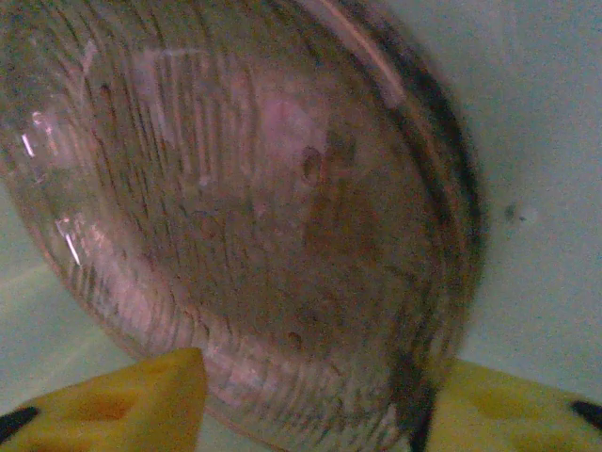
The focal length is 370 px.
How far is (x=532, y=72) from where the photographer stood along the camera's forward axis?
68 mm

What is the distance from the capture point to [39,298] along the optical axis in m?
0.155

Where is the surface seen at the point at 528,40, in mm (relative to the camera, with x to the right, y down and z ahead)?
(42, -34, 66)

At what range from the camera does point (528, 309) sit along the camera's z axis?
0.298 ft

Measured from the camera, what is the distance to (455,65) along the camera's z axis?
7.4cm

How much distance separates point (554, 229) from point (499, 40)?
0.134 feet

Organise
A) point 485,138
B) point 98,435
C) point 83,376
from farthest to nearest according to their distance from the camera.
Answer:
point 83,376
point 485,138
point 98,435

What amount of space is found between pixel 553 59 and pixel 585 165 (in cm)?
2.1

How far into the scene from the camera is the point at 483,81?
0.073m

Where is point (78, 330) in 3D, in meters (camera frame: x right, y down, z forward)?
(-0.094, 0.044, 0.158)

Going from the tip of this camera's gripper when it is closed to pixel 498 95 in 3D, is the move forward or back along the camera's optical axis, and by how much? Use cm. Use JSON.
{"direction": "back", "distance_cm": 2.0}

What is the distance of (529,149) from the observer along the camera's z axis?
0.243 ft

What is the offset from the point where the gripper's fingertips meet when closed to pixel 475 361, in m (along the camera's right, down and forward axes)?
(0.051, 0.004, 0.014)

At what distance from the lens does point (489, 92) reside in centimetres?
7.3

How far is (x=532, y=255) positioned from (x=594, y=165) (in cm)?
2.3

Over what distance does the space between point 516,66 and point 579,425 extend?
0.204ft

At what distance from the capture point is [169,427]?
0.072 metres

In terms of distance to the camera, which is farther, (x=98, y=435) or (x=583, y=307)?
(x=583, y=307)

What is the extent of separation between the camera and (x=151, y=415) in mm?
64

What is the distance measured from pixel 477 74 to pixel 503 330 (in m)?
0.066

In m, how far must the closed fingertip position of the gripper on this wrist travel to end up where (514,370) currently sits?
0.060

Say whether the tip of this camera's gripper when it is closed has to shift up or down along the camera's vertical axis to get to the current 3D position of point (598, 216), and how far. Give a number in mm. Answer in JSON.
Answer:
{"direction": "up", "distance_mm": 37}

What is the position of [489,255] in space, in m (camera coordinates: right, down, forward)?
(0.047, 0.007, 0.089)

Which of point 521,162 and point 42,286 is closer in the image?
point 521,162

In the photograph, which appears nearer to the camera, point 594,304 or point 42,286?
point 594,304

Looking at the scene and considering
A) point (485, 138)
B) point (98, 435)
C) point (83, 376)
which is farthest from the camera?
point (83, 376)
